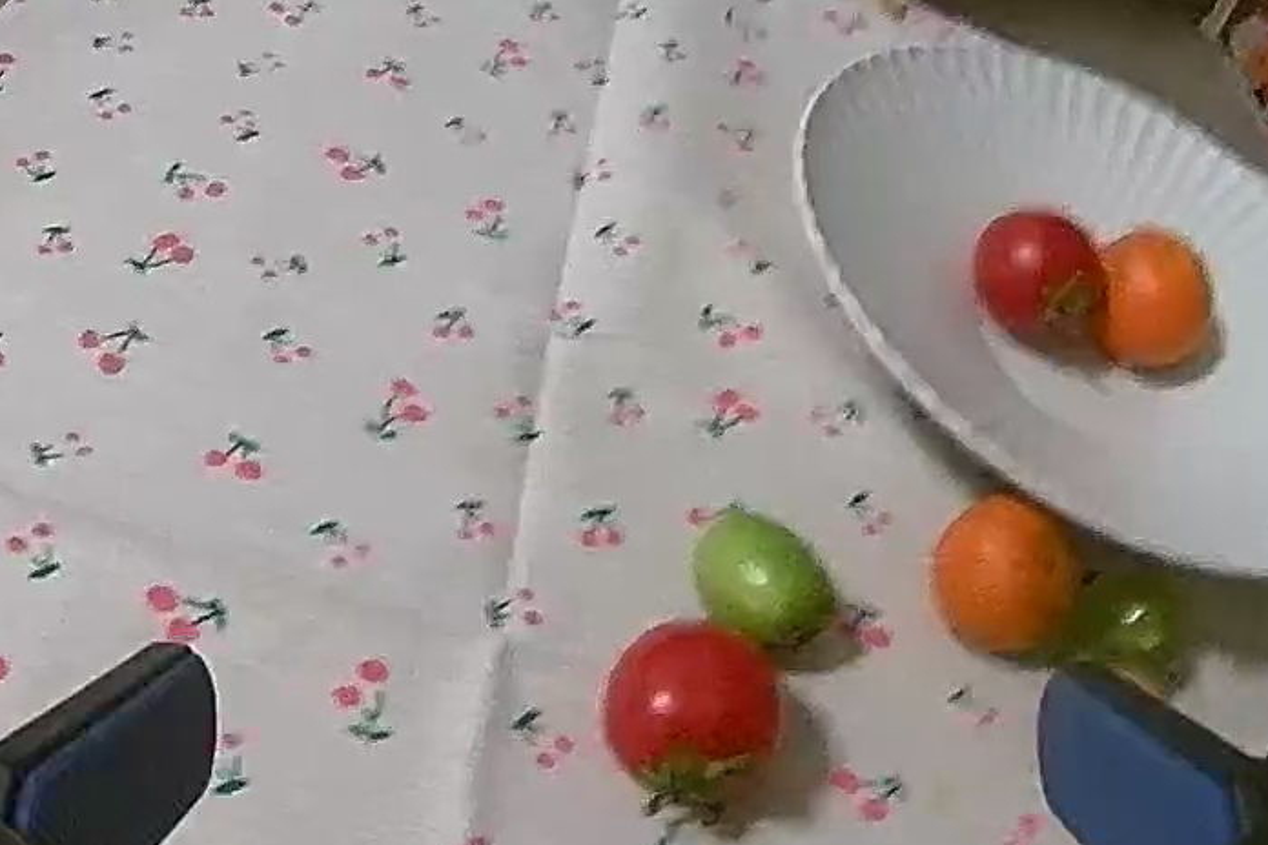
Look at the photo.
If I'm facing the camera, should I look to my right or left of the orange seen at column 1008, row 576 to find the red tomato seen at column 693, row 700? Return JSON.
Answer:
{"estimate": "right"}
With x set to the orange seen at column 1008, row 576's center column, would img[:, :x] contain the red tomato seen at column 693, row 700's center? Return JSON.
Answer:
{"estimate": "yes"}
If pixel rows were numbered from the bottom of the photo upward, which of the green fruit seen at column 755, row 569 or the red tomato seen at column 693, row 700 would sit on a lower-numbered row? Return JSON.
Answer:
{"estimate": "the red tomato"}
